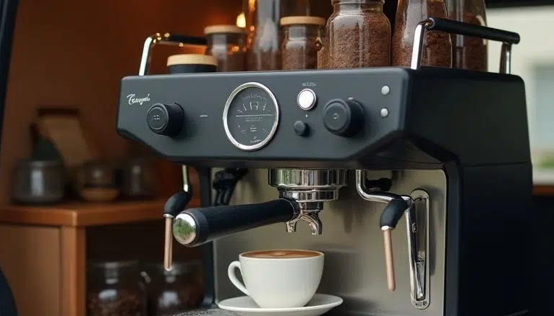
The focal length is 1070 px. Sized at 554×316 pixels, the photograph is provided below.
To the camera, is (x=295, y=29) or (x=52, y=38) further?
(x=52, y=38)

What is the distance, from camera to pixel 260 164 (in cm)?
143

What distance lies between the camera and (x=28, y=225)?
1930 millimetres

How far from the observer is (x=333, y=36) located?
1432 mm

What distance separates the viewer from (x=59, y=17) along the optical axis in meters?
2.12

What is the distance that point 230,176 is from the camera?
162 cm

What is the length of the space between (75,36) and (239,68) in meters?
0.56

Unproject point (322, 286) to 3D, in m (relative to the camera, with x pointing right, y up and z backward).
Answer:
(0.07, -0.19, -1.57)

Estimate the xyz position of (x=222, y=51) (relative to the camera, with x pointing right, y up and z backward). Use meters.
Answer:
(-0.09, 0.17, -1.70)

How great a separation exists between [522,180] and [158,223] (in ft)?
2.92

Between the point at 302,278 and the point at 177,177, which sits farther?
the point at 177,177

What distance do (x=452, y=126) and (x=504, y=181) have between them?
18cm

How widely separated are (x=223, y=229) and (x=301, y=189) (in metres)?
0.15

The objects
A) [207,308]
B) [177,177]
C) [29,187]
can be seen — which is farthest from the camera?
[177,177]

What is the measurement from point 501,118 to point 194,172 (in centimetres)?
100

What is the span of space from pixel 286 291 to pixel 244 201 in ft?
0.75

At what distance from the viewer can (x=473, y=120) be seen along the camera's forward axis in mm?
1415

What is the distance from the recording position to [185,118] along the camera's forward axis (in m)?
1.48

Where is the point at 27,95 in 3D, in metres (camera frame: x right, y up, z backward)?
(-0.47, 0.12, -2.06)

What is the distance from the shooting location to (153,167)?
2.21m

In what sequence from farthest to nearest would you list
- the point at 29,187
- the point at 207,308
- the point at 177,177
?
the point at 177,177 → the point at 29,187 → the point at 207,308

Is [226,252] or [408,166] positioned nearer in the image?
[408,166]

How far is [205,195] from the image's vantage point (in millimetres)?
1646
